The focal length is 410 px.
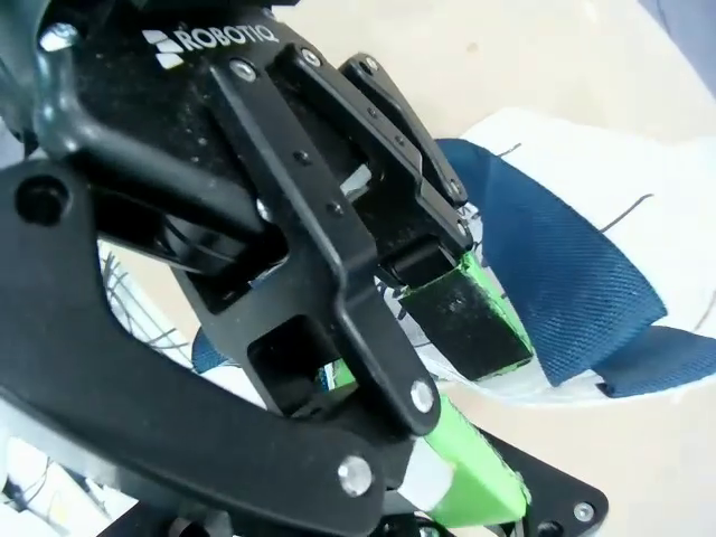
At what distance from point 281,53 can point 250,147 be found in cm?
4.3

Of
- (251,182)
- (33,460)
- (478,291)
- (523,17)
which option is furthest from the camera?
(33,460)

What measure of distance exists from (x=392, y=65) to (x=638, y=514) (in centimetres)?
62.7

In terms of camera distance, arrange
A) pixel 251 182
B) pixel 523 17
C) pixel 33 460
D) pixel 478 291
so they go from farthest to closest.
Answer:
pixel 33 460, pixel 523 17, pixel 478 291, pixel 251 182

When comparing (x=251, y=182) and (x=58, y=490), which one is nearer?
(x=251, y=182)

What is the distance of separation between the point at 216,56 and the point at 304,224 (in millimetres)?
45

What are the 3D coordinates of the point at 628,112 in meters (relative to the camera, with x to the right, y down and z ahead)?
(0.267, -0.163, 0.313)

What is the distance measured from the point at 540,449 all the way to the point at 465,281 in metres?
0.363

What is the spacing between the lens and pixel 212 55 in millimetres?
74

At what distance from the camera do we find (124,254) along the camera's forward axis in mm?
407

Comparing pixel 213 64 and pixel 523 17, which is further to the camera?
pixel 523 17

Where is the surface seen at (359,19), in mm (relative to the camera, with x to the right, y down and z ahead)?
(1, -249, 336)

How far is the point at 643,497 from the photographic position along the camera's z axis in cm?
37.7

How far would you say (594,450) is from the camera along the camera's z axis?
0.375 metres

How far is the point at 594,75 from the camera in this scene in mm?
312

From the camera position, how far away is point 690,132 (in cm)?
30.1

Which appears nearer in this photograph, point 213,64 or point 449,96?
point 213,64

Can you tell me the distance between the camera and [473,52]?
1.076 ft

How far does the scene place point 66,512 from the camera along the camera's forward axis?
2.016 ft

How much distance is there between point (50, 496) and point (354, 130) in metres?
0.992

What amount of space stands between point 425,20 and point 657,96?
0.251m

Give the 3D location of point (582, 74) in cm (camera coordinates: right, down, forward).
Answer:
(21.7, -19.6, 31.4)

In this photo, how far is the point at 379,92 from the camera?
0.412 ft
